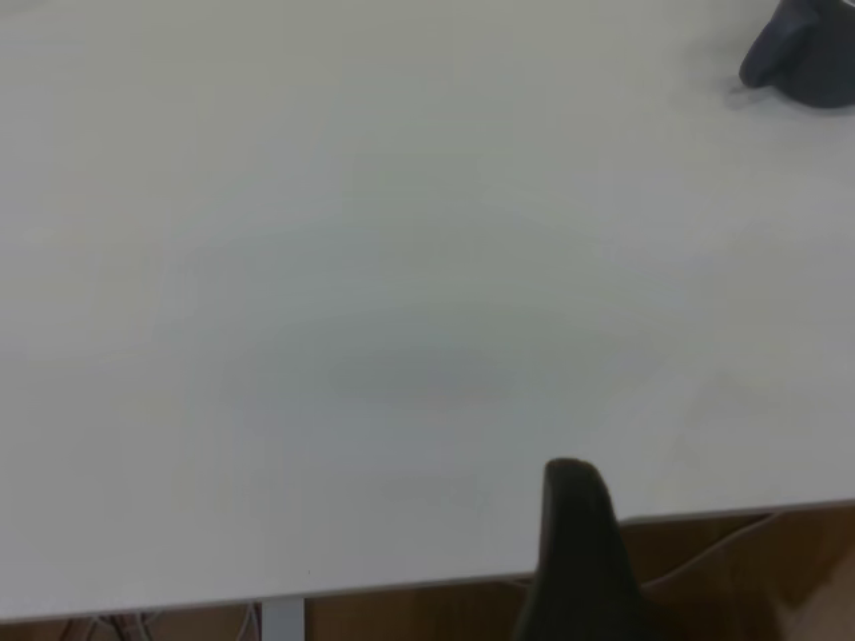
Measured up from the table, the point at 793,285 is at 0 cm.
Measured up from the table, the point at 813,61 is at 4 cm.
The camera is 48 cm above the table.
